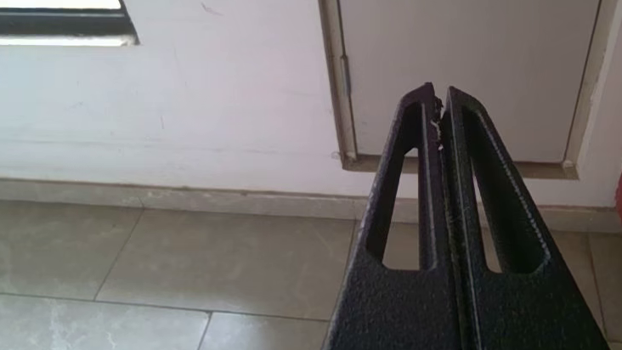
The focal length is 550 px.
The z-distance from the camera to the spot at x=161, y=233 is 60.8 inches.
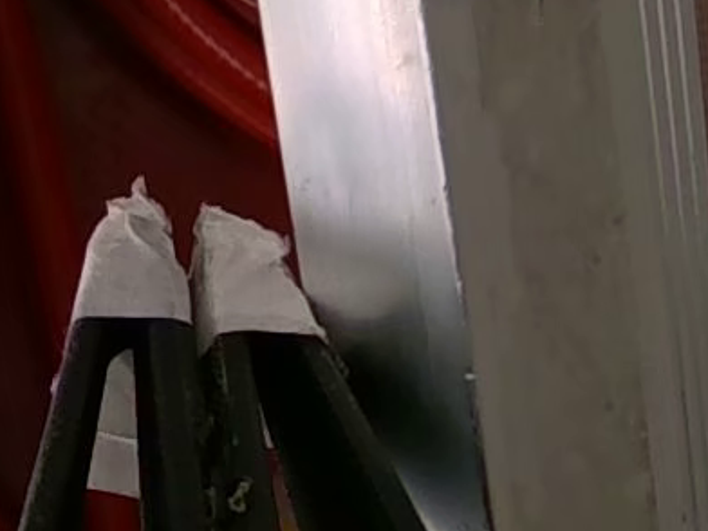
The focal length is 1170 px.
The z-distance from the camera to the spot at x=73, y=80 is 17.1 inches.
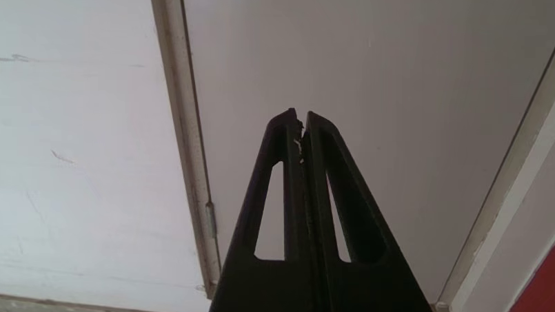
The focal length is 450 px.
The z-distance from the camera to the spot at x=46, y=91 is 27.3 inches.
